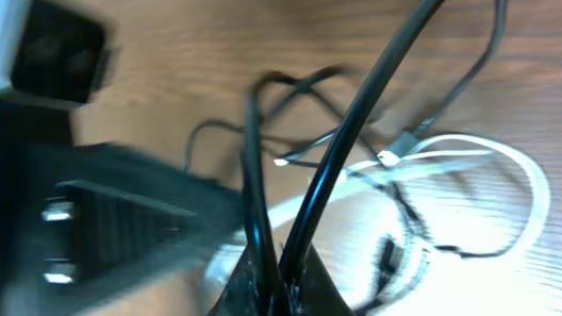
Query: Can you tell how far the surface at 247,299 is from the camera? Answer in a sentence.
Result: Measured from the camera, the surface at 247,299 is 0.064 meters away.
Query: Of the surface at 22,186 and the surface at 494,149, which has the smaller depth? Answer in a sentence.
Result: Weighing the surface at 22,186 against the surface at 494,149 for camera distance, the nearer is the surface at 22,186.
Query: Is the separation between the surface at 65,178 and the camera under 0.2 meters?
Result: yes
Query: What's the camera depth reading for the surface at 436,126? Answer in a sentence.
Result: The estimated depth of the surface at 436,126 from the camera is 0.259 meters.
Query: How far is the surface at 14,216 from me, looking through this camera? Answer in a sentence.
Result: Relative to the camera, the surface at 14,216 sits at a depth of 0.116 meters.
